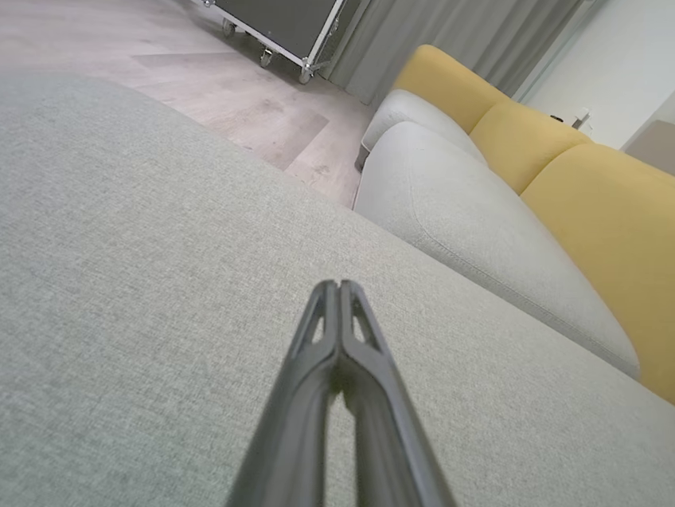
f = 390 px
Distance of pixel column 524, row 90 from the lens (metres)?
3.11 meters.
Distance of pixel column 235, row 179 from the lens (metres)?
0.33 meters.
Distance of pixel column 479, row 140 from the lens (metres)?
2.37 meters.
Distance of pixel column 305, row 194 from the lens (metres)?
0.39 meters.
